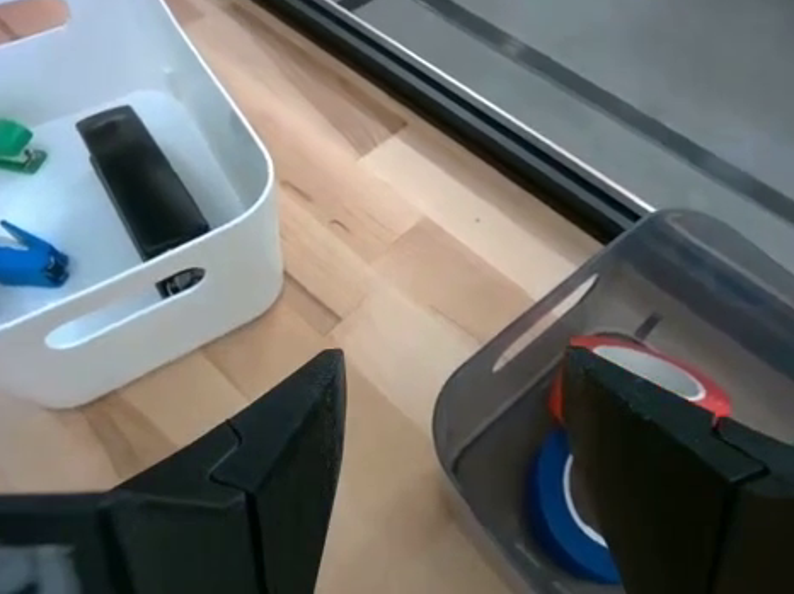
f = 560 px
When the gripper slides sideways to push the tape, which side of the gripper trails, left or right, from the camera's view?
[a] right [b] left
b
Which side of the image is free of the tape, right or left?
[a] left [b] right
a
